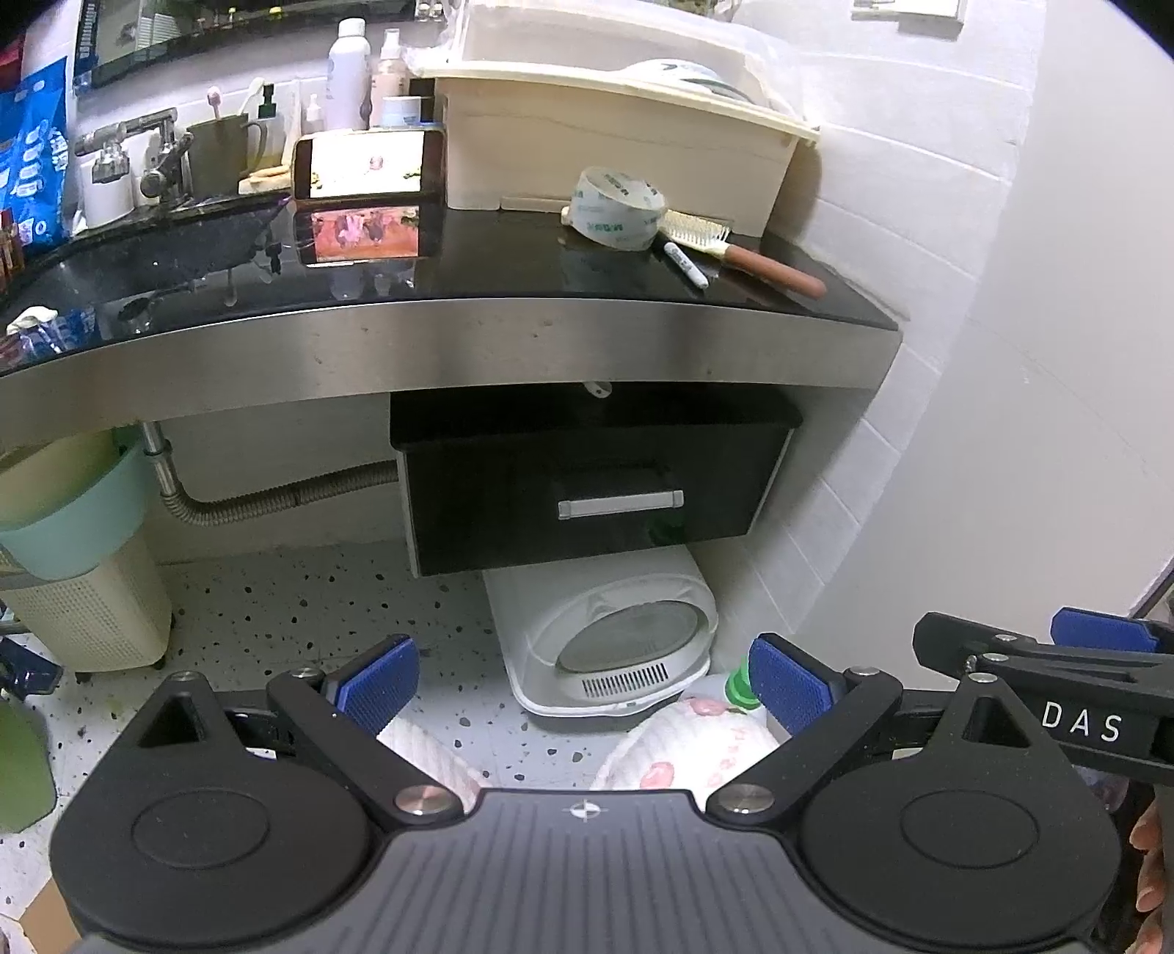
| the black drawer length | 44.4 cm |
| the silver bar handle at column 666, row 498 camera depth | 63.4 cm |
| deeper of the brush at column 695, row 233 and the black drawer | the black drawer |
| estimated depth of the tape roll | 38.8 cm |
